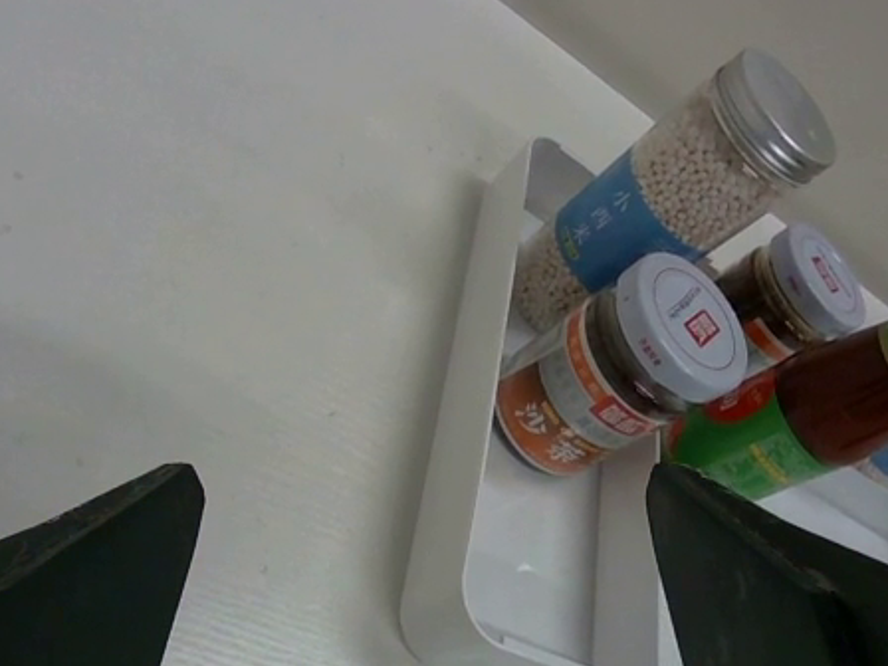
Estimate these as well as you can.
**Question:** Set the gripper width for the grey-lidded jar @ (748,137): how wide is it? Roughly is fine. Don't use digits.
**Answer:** Five centimetres.

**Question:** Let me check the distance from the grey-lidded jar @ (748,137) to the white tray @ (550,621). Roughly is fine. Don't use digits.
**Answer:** Twenty centimetres.

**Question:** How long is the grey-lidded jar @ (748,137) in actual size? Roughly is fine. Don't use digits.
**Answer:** Fifteen centimetres.

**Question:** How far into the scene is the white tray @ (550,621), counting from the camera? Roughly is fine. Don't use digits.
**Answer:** Thirty-one centimetres.

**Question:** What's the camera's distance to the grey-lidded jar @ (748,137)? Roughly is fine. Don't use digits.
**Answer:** Twenty-nine centimetres.

